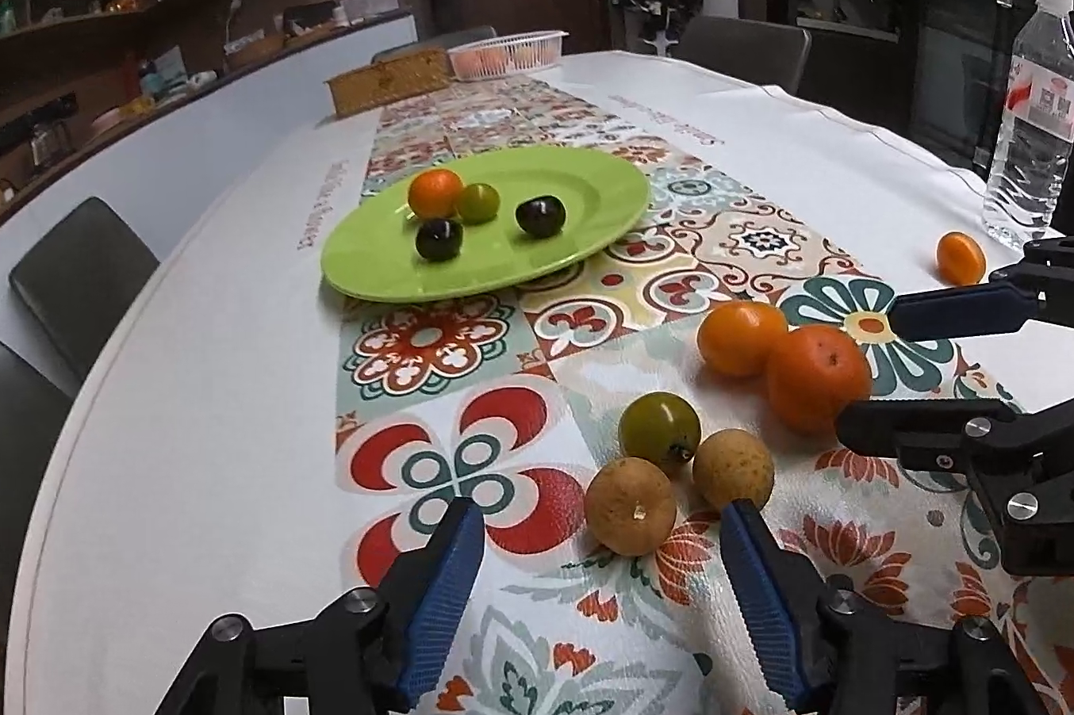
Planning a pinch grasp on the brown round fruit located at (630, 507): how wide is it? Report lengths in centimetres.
2.7 centimeters
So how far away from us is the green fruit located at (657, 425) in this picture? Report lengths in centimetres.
15.1 centimeters
